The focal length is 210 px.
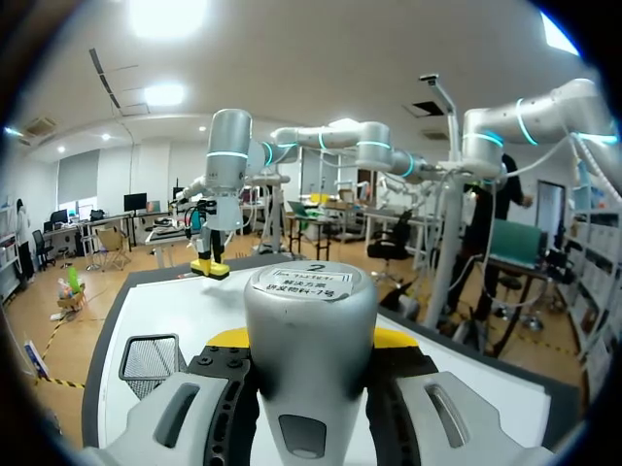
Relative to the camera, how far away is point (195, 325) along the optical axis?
35.2cm

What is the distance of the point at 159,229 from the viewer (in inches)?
51.67

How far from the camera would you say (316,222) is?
7.654 feet

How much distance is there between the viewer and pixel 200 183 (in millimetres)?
1402

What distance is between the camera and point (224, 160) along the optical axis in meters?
0.39

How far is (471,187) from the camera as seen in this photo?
2.521 ft

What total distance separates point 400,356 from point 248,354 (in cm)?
6.3

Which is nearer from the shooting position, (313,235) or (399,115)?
(399,115)

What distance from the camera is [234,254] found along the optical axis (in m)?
3.17

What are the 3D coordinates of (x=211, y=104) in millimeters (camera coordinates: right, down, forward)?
(-1797, -2336, 2619)

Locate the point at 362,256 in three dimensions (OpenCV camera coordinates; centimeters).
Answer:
(80.2, 28.8, 355.0)

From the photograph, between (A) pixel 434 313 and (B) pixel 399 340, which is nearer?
(B) pixel 399 340

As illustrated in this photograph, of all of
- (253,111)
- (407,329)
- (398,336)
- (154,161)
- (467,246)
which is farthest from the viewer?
(154,161)

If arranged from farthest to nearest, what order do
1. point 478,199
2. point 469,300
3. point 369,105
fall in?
point 369,105
point 469,300
point 478,199

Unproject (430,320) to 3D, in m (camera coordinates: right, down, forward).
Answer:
(0.653, 0.463, 0.988)

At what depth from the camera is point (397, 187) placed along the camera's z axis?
363.8cm

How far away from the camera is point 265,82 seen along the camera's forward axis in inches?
85.72

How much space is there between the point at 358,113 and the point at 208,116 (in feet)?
9.10

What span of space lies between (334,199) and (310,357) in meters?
4.69

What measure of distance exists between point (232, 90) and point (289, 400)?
345.1 cm

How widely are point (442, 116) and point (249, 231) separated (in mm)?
4780

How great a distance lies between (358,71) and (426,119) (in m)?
1.81

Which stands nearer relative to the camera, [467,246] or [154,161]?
[467,246]
